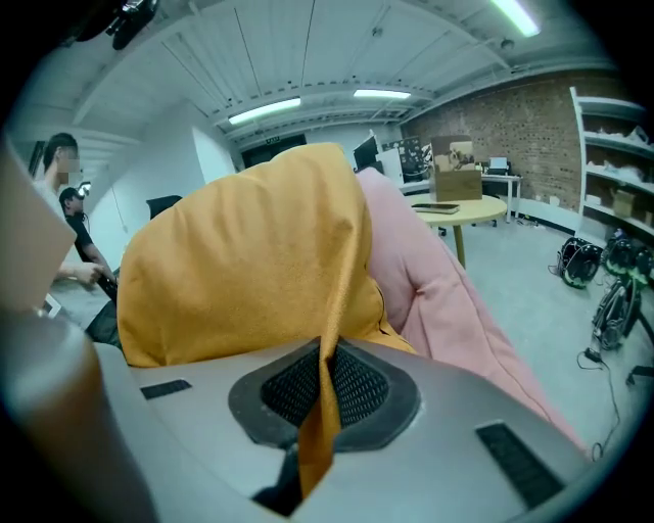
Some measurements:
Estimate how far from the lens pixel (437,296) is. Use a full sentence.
In camera coordinates, pixel (437,296) has a depth of 0.211 m.
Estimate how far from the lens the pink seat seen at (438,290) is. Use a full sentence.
In camera coordinates, the pink seat seen at (438,290) has a depth of 0.213 m.
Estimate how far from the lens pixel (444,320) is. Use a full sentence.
In camera coordinates, pixel (444,320) has a depth of 0.193 m.
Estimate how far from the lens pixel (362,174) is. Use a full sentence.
In camera coordinates, pixel (362,174) has a depth of 0.364 m.
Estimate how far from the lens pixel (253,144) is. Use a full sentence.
In camera coordinates, pixel (253,144) has a depth of 3.223 m.
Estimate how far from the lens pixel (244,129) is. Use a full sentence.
In camera coordinates, pixel (244,129) has a depth of 2.457 m.
